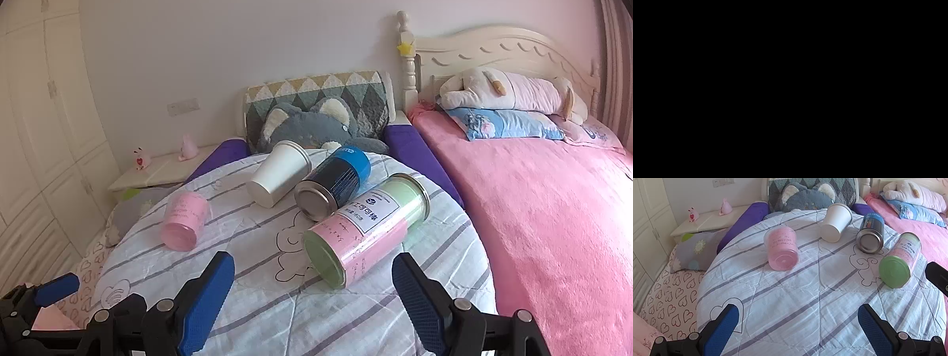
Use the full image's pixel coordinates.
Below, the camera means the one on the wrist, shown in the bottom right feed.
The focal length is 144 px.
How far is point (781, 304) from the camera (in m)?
0.217
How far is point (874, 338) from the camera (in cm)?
7.5
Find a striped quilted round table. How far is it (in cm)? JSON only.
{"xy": [800, 320], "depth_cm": 19.6}
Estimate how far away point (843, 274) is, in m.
0.258
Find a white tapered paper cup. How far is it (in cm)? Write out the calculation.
Pixel: (836, 222)
Opposite edges: (824, 217), (846, 227)
Apparent span = sqrt((846 - 824)^2 + (227 - 217)^2) = 24 px
Physical span ≈ 5.6 cm
Distance = focal length * physical span / apparent span = 144 * 5.6 / 24 = 33.6 cm
